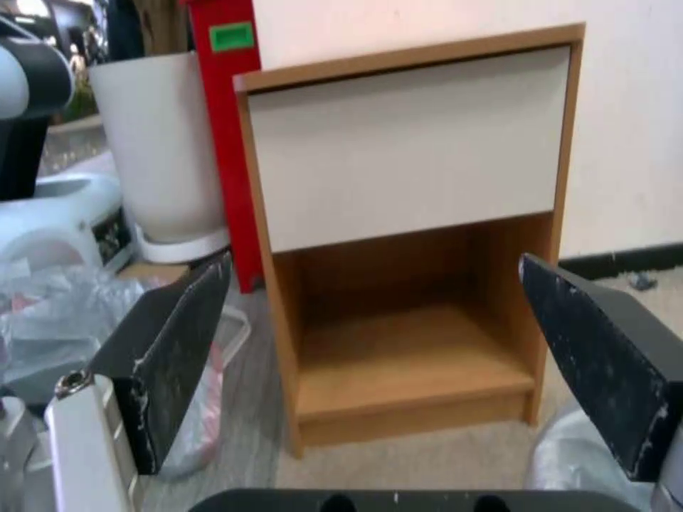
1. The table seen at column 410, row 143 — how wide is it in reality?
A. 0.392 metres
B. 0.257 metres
A
